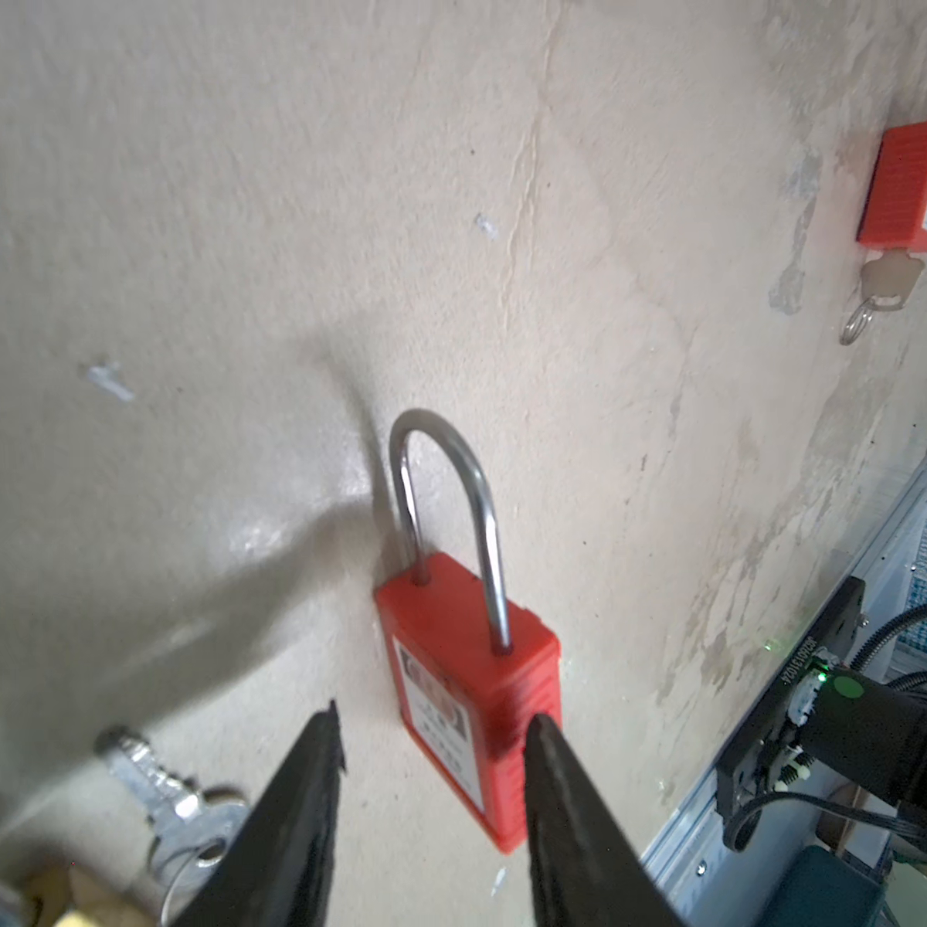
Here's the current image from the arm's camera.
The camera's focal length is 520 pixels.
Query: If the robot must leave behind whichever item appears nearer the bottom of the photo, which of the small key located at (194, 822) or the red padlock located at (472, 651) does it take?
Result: the red padlock
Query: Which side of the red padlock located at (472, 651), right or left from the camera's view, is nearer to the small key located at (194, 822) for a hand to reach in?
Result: left
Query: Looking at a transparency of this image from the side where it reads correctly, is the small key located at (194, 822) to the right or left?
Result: left
